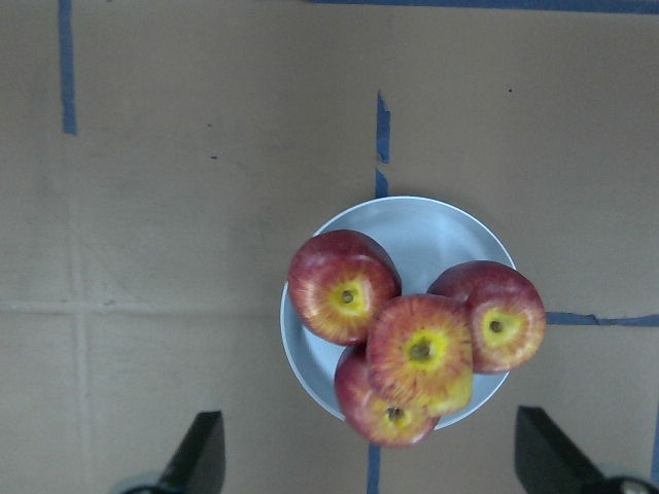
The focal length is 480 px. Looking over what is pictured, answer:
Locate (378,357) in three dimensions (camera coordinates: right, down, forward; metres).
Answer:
(0.025, 0.057, 0.251)

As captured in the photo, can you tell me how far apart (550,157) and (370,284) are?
177 mm

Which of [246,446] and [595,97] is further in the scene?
[246,446]

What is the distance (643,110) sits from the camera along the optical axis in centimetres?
35.3

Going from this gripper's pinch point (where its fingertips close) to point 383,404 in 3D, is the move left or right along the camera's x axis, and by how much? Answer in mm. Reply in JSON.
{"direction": "right", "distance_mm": 22}

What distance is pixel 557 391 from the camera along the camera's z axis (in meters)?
0.383

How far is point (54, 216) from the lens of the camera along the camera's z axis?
1.183ft

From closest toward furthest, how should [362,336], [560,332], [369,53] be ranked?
[362,336], [369,53], [560,332]

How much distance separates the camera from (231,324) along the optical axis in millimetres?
373

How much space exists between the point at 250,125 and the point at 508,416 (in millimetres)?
305

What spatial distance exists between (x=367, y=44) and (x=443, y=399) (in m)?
0.249

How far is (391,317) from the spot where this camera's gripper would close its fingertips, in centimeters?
9.8

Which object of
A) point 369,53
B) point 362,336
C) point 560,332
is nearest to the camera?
point 362,336

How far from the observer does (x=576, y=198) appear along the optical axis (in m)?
0.362

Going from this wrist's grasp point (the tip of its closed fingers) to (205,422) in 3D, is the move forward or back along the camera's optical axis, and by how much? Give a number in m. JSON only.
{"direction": "back", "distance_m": 0.024}

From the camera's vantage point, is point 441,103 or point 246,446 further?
point 246,446

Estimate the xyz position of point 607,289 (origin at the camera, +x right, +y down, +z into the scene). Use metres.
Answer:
(0.215, 0.032, 0.371)

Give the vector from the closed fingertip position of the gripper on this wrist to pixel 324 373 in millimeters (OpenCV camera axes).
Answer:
(-17, 38, 208)

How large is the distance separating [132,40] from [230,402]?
0.283m

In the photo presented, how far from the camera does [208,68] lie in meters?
0.347

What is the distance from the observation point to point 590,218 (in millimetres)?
364

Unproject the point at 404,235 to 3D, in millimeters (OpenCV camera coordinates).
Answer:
(55, -10, 361)

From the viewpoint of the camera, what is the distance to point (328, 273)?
0.980 ft

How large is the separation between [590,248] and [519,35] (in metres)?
0.168

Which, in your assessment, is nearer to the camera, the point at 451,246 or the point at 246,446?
the point at 451,246

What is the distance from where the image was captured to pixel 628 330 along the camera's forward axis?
1.234 feet

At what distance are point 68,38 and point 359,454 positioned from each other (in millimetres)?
386
